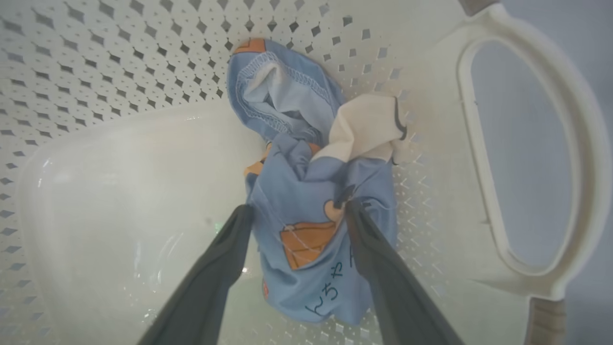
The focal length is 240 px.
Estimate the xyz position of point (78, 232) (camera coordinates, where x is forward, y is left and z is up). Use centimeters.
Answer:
(17.3, 17.7, -5.2)

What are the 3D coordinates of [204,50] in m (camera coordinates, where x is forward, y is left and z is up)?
(0.130, 0.058, 0.065)

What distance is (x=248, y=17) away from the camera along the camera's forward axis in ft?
0.375

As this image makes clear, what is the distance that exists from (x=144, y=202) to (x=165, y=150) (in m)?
0.044

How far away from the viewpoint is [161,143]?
186 mm

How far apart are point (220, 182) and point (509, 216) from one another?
281 mm

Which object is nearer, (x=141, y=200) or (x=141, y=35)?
(x=141, y=35)

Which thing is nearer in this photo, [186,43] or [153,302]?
[186,43]

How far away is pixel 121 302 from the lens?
0.572 feet

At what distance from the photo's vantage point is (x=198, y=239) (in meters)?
0.189

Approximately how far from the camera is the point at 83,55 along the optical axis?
0.351 feet

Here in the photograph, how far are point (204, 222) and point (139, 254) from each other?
5.5cm

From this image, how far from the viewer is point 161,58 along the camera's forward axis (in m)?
0.126

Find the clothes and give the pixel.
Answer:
[297, 191]

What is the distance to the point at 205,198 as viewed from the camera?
19.3cm

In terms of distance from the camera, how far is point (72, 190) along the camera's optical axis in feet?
0.565

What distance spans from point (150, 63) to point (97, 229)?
5.52 inches
